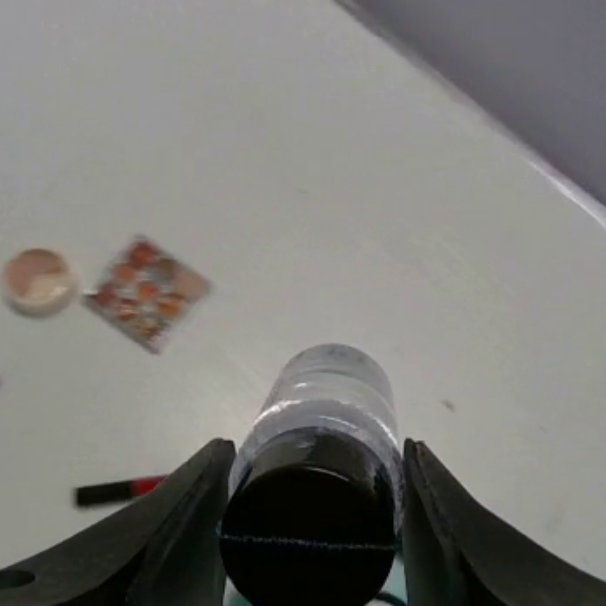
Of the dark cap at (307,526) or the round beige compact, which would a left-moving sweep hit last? The round beige compact.
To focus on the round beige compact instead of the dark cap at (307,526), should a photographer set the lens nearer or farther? Farther.
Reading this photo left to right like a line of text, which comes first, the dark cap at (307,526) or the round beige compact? The round beige compact.
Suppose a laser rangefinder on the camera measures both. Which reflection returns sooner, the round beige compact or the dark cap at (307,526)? The dark cap.
